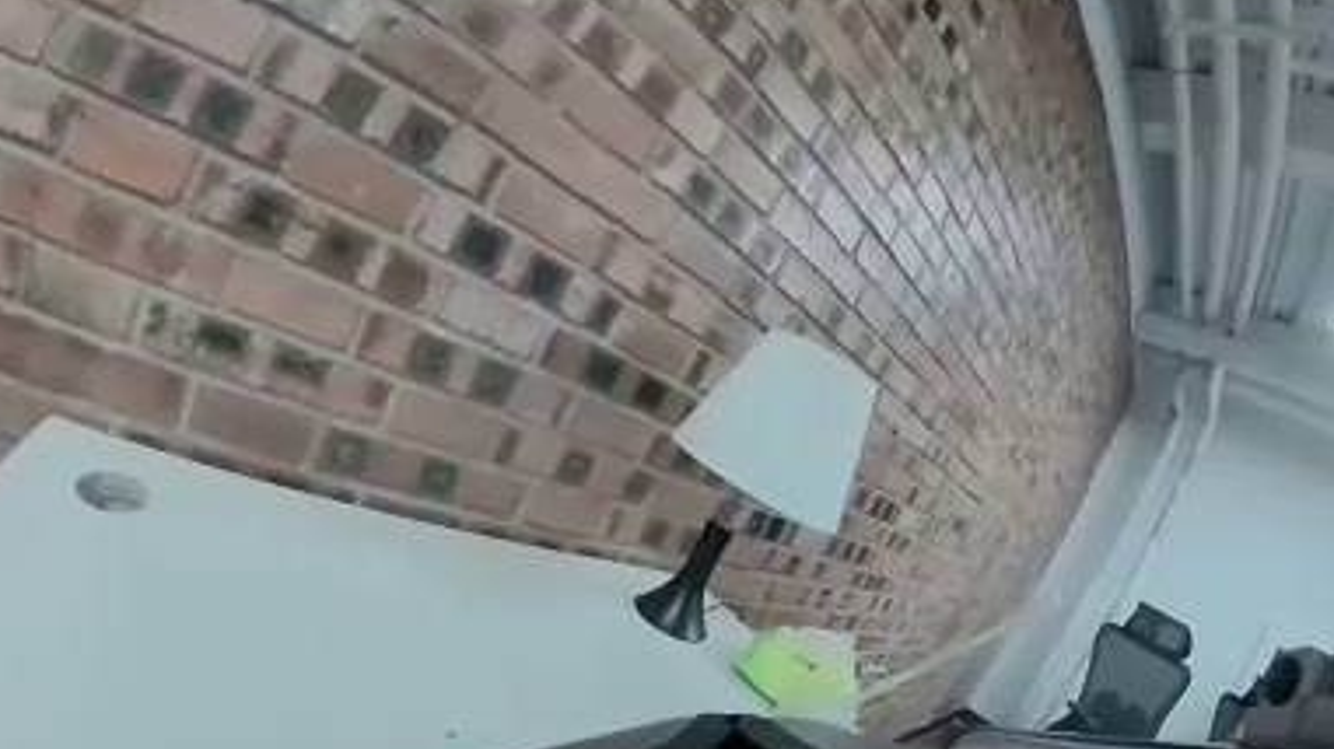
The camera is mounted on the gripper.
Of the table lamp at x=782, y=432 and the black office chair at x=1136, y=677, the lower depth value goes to the table lamp.
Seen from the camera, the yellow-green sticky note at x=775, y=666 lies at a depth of fifty-six centimetres.
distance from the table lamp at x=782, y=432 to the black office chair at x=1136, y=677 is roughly two hundred thirty-six centimetres
